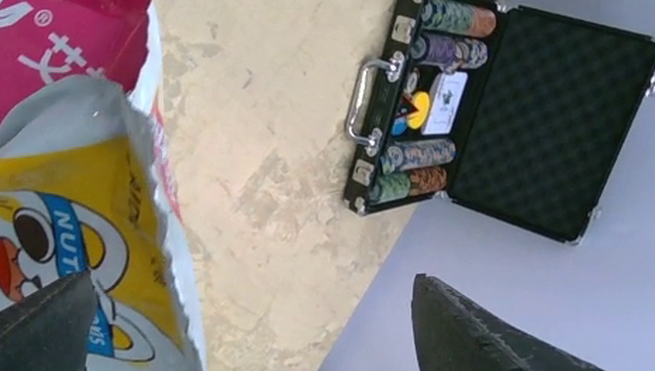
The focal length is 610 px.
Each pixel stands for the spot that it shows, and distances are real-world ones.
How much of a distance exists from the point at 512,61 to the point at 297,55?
1.253 feet

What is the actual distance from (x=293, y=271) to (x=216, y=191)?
213mm

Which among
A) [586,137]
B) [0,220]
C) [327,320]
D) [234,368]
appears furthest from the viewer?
[327,320]

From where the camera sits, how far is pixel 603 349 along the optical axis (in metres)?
0.837

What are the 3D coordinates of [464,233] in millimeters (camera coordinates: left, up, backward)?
(-213, -75, -971)

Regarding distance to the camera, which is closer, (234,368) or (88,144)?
(88,144)

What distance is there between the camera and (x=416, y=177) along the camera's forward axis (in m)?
0.860

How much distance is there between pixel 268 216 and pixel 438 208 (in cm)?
38.5

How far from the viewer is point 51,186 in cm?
22.6

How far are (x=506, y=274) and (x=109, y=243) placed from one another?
30.56 inches

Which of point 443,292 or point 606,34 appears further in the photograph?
point 606,34

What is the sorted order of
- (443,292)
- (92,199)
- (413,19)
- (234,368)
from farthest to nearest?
(234,368), (413,19), (92,199), (443,292)

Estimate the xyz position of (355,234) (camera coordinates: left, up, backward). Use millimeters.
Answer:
(-38, -71, -880)

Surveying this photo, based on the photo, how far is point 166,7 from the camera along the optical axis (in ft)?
1.613

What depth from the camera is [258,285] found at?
748 millimetres

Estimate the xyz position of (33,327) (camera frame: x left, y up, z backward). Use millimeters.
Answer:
(54, -26, -106)

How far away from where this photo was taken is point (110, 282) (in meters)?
0.255

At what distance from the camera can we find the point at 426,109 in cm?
83.8

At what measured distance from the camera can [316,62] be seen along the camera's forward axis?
0.662 metres

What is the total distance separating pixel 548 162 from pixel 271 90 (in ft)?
1.489

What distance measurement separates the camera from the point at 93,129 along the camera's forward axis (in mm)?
194

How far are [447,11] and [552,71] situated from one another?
0.202 metres

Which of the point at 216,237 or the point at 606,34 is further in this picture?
the point at 606,34
